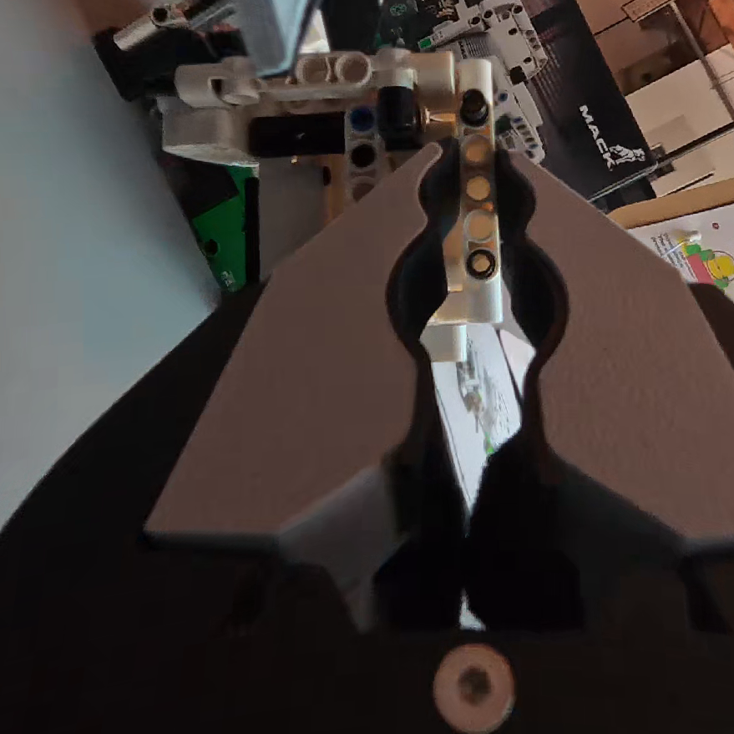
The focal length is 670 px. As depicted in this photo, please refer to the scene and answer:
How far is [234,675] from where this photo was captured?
0.194ft

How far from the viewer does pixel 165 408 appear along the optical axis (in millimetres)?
84

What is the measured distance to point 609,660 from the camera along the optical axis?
0.179ft

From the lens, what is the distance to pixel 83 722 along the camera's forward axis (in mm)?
59
